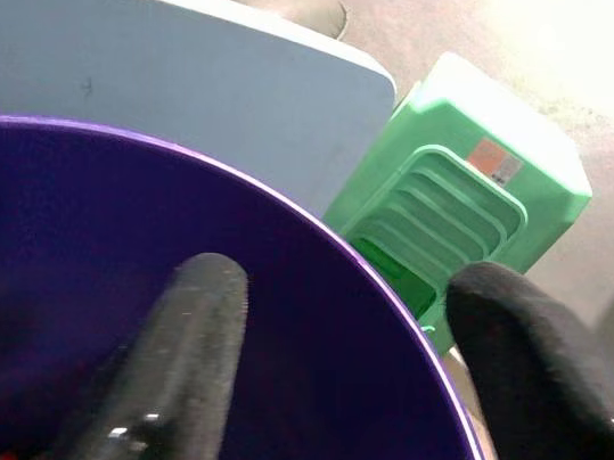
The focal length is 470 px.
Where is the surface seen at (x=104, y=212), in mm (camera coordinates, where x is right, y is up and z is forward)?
(-102, 9, 234)

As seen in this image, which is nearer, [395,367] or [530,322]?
[530,322]

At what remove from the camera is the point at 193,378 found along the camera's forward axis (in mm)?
61

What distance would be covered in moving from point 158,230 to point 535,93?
31.91 inches

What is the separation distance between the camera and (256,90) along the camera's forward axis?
279 mm

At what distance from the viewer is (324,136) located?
34.1 cm

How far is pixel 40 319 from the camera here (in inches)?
10.35

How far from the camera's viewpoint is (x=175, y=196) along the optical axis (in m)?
0.241

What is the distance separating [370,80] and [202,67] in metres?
0.129

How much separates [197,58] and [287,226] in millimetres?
99

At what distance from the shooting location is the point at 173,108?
256mm

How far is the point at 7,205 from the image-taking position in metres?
0.207

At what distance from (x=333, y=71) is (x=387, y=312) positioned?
16.1 centimetres

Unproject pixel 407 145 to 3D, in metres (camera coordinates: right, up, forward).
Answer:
(0.130, 0.109, 0.598)

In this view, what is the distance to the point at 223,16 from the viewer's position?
23.7 centimetres

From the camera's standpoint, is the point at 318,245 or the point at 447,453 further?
the point at 318,245

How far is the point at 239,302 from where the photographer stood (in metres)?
0.087

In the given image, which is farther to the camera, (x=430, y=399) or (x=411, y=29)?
(x=411, y=29)

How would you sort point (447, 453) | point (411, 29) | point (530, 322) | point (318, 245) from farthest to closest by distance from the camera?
point (411, 29), point (318, 245), point (447, 453), point (530, 322)

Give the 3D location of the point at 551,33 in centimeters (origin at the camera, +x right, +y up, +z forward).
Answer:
(43.0, 34.5, 80.8)

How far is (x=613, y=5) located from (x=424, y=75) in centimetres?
32.3

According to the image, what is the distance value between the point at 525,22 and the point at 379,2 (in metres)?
0.270

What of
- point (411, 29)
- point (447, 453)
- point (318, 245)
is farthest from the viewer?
point (411, 29)
